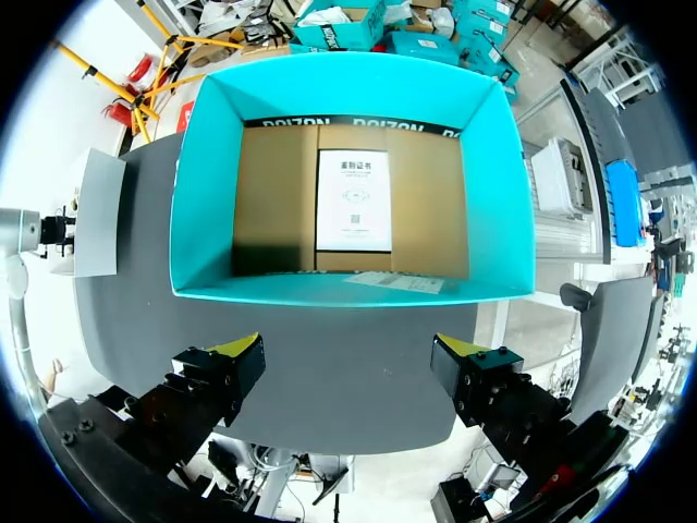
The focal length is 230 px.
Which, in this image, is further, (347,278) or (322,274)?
(322,274)

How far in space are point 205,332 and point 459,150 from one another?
22.18 inches

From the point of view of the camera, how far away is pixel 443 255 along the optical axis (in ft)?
1.129

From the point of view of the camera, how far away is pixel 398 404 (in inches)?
13.94

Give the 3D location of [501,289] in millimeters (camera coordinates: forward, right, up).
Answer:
(235, 184, -37)

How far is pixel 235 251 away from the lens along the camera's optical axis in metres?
0.338

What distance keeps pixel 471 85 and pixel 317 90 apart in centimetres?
21.3

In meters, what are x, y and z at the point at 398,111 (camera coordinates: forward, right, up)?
(0.295, 0.073, 0.226)

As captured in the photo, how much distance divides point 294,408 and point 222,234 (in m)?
0.327

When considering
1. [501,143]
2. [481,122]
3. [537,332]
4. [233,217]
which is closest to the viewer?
[501,143]

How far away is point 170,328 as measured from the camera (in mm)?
347

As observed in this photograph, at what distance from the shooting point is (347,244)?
1.135ft

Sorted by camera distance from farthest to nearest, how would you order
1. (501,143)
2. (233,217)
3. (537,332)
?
(537,332) → (233,217) → (501,143)

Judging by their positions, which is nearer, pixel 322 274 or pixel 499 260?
pixel 499 260

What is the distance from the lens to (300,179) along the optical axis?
0.342 m

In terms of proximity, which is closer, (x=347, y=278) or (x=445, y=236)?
(x=347, y=278)

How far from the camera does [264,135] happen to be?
1.101 ft

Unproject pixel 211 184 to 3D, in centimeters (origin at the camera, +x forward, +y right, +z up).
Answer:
(26.1, -18.9, 10.1)

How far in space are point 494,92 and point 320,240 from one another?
0.342 m

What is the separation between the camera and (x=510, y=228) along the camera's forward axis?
0.235 m

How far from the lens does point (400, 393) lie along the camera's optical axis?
13.91 inches

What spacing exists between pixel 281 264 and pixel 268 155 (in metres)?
0.183

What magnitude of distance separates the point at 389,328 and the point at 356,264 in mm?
115
